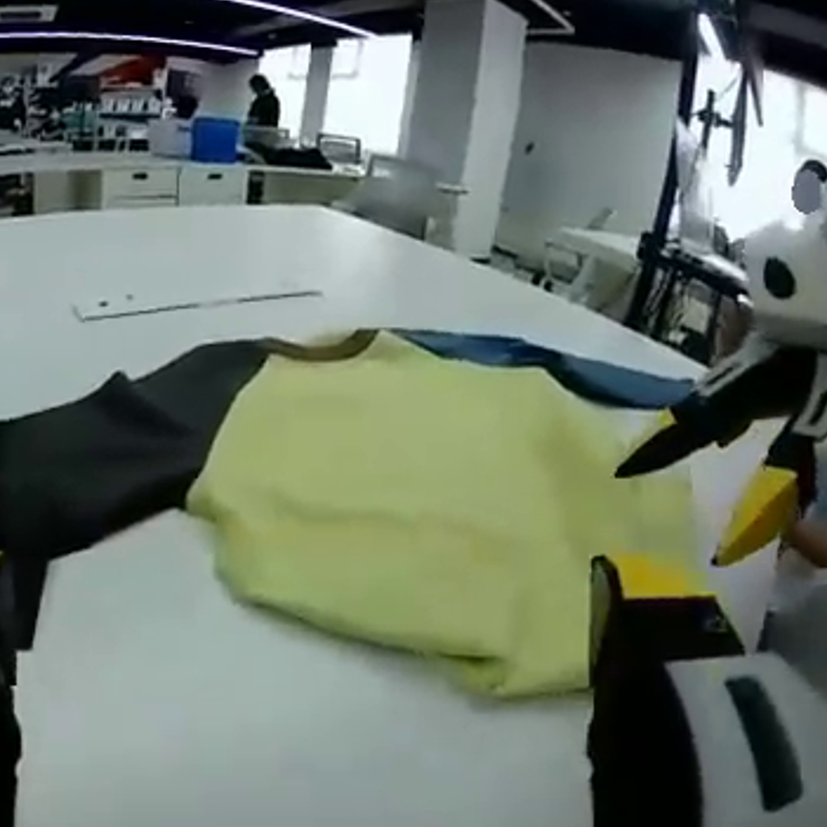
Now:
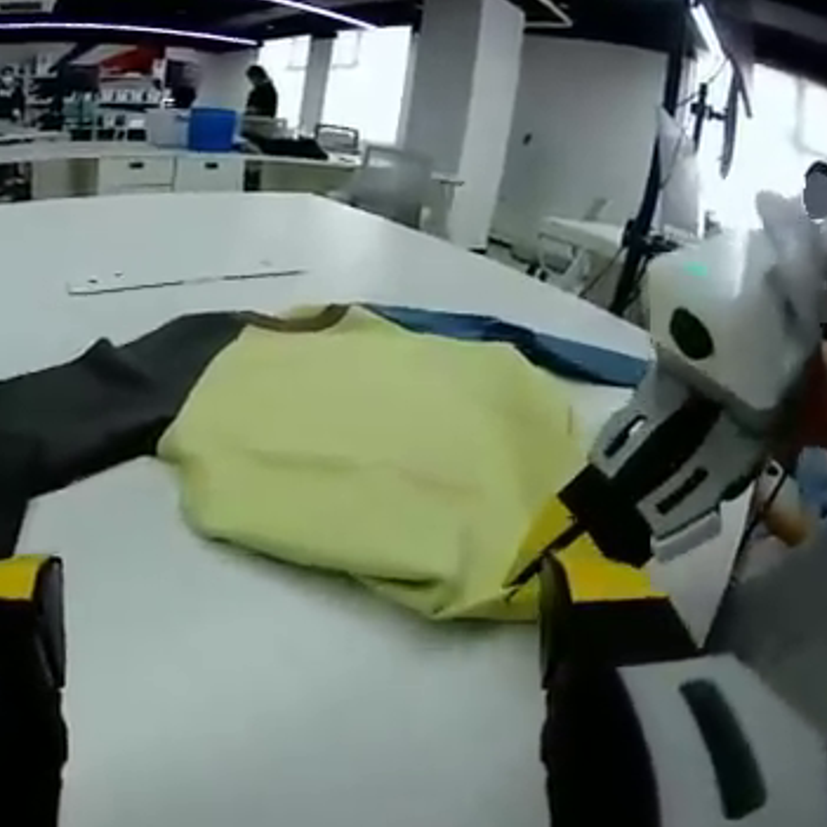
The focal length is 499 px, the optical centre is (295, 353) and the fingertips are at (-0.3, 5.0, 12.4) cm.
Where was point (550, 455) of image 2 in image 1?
[595, 498]
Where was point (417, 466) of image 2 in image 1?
[461, 517]
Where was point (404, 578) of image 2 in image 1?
[458, 653]
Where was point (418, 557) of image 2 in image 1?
[471, 627]
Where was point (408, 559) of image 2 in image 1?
[460, 630]
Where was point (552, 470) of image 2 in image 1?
[599, 520]
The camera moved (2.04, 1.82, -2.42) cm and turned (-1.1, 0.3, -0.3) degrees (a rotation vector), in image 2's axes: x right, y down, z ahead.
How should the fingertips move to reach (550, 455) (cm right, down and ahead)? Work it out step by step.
Match in image 1: (595, 498)
Lens distortion: too large to triangulate
Depth by eye ≈ 30.4 cm
Right of the camera ≈ 17.4 cm
Down from the camera ≈ 7.0 cm
Offset = (right, down, depth) - fingertips = (17.4, 7.0, 30.4) - (-0.3, 5.0, 12.4) = (17.7, 2.0, 18.0) cm
Would closing now pinch that exact spot? no
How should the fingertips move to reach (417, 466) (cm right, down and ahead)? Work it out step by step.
Match in image 1: (461, 517)
Lens distortion: too large to triangulate
Depth by eye ≈ 29.1 cm
Right of the camera ≈ 7.4 cm
Down from the camera ≈ 6.9 cm
Offset = (right, down, depth) - fingertips = (7.4, 6.9, 29.1) - (-0.3, 5.0, 12.4) = (7.7, 1.9, 16.7) cm
Would closing now pinch that exact spot? no
